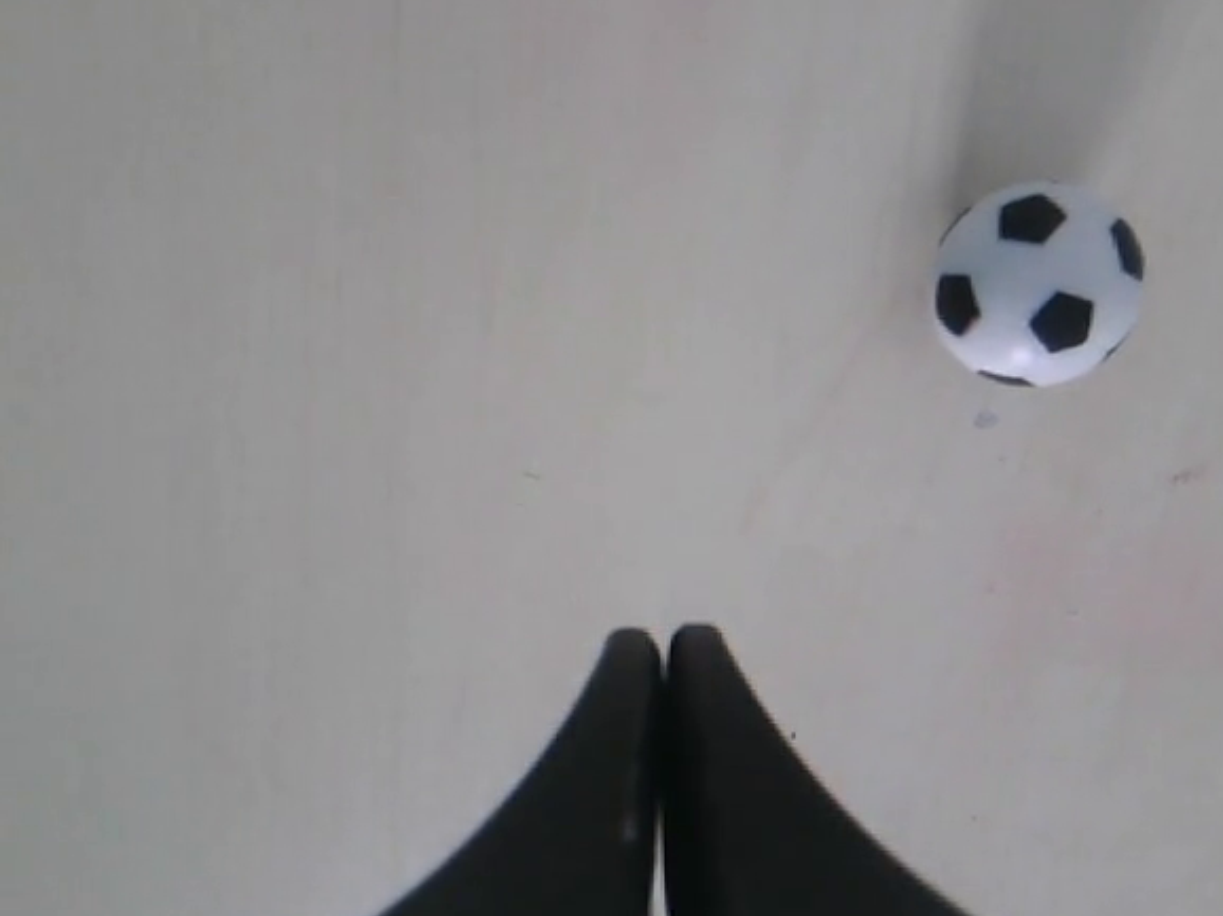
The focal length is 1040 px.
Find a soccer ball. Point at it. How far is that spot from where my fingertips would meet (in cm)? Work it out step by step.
Where the fingertips would meet: pixel (669, 704), depth ≈ 12.0 cm
Soccer ball: pixel (1035, 288), depth ≈ 16.9 cm
Forward = object depth - fingertip depth = 16.9 - 12.0 = 4.9 cm
Right of the fingertips ≈ 5.9 cm
Down from the fingertips ≈ -5.4 cm
Distance = √(forward² + right² + down²) = √(4.9² + 5.9² + (-5.4)²) = 9.4 cm
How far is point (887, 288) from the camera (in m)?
0.203
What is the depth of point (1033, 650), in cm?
24.9
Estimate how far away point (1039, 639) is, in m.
0.248
